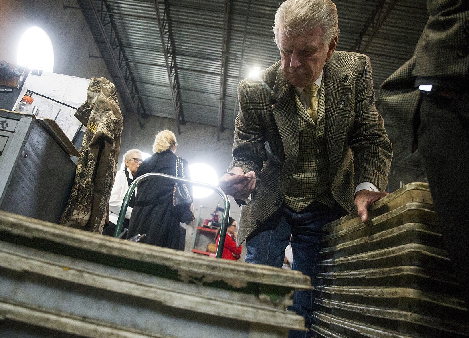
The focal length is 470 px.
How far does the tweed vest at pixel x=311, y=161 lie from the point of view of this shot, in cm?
Estimated at 180.9cm.

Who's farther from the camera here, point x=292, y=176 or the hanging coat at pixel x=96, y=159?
The hanging coat at pixel x=96, y=159 is the more distant one.

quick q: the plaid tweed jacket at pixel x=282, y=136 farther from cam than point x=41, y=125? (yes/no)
no

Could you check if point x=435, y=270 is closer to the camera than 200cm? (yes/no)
yes

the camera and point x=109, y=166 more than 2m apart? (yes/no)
yes

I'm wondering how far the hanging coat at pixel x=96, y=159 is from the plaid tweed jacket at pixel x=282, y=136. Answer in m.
The distance is about 1.284m.

